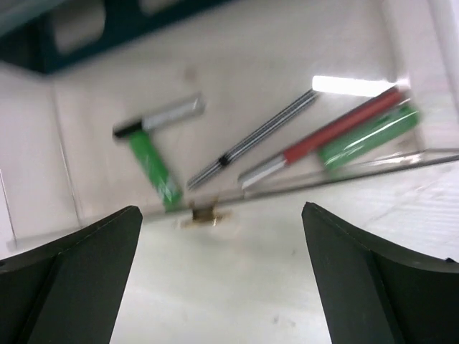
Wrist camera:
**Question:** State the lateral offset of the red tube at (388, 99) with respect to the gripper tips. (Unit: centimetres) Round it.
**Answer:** Right 11 cm.

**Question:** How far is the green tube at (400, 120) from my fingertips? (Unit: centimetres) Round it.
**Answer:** ~14 cm.

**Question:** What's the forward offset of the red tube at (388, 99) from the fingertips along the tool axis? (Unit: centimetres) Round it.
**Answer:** ~8 cm.

